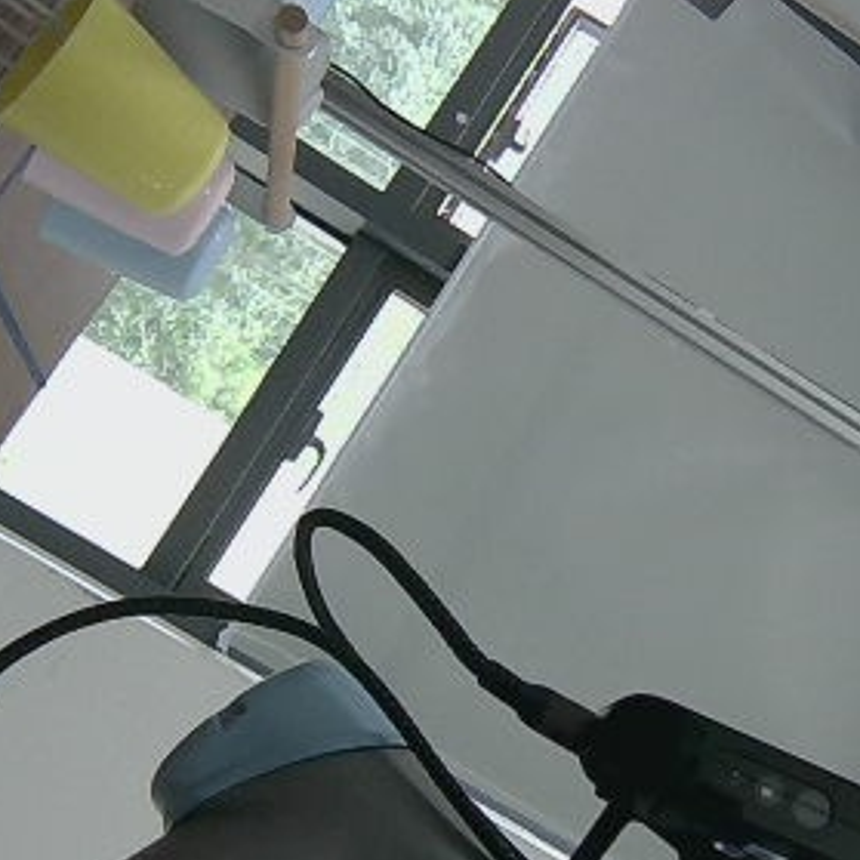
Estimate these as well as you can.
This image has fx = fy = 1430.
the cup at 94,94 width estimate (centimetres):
6.3
